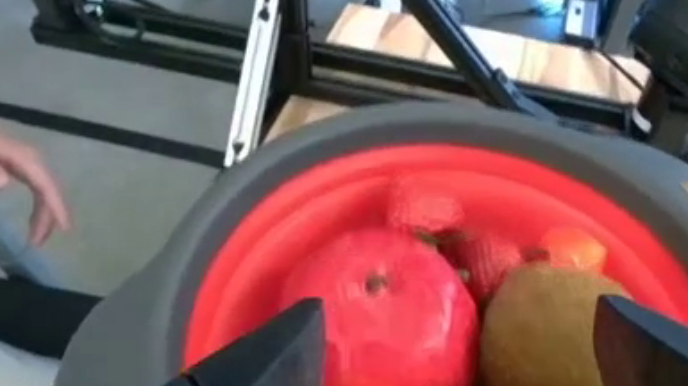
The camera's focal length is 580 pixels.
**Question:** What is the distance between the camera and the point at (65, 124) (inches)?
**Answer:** The range from the camera to the point at (65, 124) is 74.7 in.

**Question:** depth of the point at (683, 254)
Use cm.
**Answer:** Measured from the camera, the point at (683, 254) is 20.2 cm away.

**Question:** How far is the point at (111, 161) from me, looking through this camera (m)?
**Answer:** From the viewpoint of this photo, the point at (111, 161) is 1.772 m away.

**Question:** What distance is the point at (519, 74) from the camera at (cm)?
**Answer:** From where the picture was taken, the point at (519, 74) is about 63.4 cm away.

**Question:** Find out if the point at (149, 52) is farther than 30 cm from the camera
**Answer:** Yes.

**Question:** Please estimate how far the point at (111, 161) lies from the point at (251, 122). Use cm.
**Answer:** The straight-line distance between the point at (111, 161) and the point at (251, 122) is 137.7 cm.

